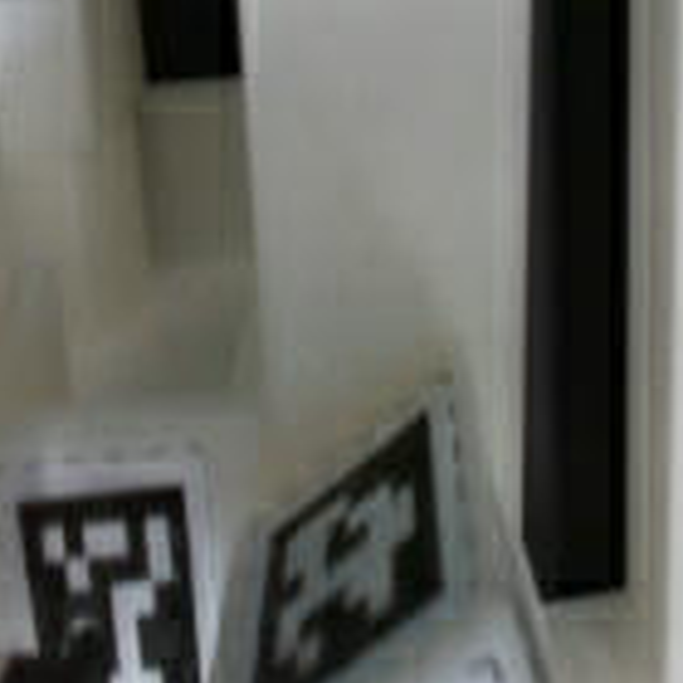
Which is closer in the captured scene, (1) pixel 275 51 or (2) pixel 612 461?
(1) pixel 275 51

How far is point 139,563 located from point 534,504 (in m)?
0.133

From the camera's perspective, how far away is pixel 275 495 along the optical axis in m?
0.092

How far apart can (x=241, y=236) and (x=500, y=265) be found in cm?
11.1

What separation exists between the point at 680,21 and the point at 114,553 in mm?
118

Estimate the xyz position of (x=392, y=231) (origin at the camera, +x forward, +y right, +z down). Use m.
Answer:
(0.084, 0.006, -0.007)

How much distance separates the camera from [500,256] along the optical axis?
8.4cm

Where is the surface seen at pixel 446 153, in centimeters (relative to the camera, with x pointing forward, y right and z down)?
(8.2, 1.1, -1.1)

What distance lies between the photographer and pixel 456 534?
0.068 m

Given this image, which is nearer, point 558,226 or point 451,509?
point 451,509

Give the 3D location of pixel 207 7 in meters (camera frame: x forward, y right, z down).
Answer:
(0.179, -0.031, -0.044)

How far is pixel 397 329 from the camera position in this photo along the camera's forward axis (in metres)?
0.086

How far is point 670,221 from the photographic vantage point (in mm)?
159

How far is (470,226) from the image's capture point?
3.27 inches

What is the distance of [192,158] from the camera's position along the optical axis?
183mm

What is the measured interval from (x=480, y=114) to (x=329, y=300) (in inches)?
0.80

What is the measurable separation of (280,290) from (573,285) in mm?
124

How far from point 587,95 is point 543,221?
0.020 meters

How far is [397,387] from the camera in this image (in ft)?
0.288

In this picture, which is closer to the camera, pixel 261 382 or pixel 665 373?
pixel 261 382

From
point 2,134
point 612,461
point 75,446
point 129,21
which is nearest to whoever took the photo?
point 75,446

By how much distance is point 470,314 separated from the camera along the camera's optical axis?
3.35 inches

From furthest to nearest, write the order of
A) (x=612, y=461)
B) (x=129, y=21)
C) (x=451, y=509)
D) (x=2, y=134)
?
(x=612, y=461)
(x=129, y=21)
(x=2, y=134)
(x=451, y=509)
